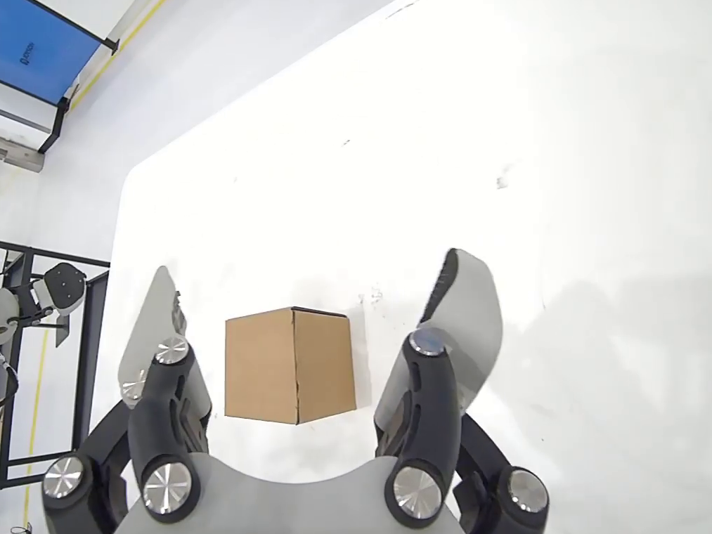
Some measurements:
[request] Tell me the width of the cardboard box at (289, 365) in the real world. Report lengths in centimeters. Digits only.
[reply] 11.0
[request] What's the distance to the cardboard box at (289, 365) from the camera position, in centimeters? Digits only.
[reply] 25.3
